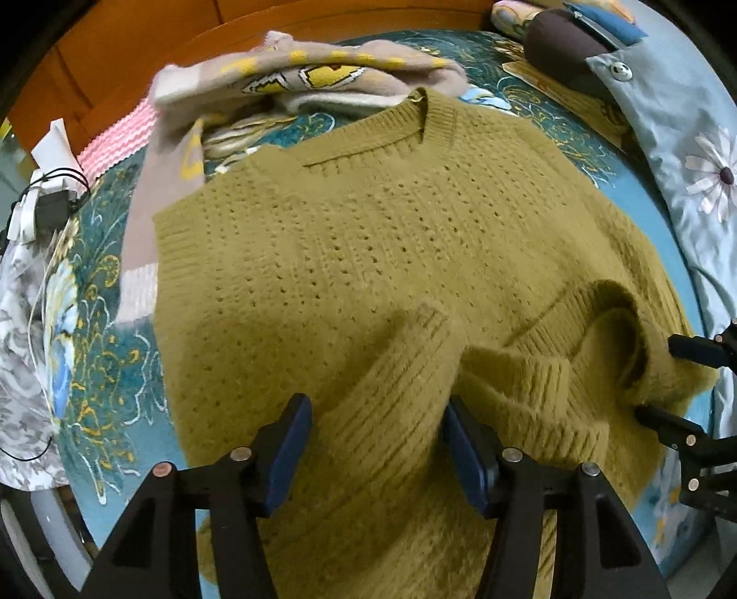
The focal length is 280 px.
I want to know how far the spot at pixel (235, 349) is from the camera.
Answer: Around 149 mm.
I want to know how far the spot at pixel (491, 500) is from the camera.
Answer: Around 61 mm.
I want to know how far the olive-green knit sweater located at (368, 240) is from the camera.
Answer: Around 177 mm.
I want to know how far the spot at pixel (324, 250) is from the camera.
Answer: Around 173 mm.
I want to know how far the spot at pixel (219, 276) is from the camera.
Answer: Around 164 mm.
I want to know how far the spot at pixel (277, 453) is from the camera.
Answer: Around 77 mm.
